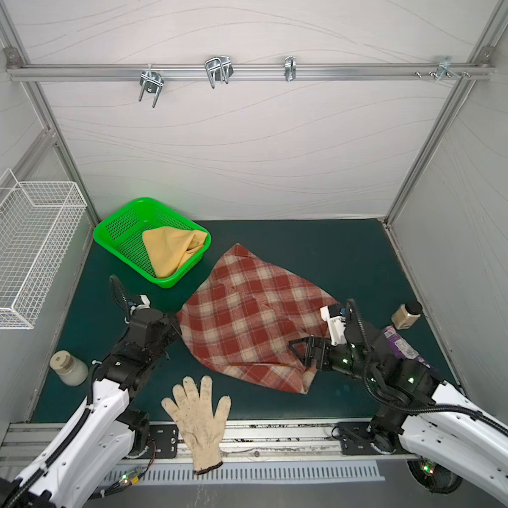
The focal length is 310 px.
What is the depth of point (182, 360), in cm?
86.5
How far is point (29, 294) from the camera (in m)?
0.60
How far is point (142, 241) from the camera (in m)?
1.16
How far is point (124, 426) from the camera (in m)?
0.64
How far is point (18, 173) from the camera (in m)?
0.80
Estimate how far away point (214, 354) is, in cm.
87.9
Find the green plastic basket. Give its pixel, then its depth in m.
(122, 233), 1.176 m
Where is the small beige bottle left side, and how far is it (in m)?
(64, 364), 0.764 m
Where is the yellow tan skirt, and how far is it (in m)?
(170, 245), 1.075 m
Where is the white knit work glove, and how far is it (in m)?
(201, 425), 0.768 m
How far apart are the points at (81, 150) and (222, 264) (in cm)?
60.1
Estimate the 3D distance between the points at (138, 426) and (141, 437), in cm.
3.3
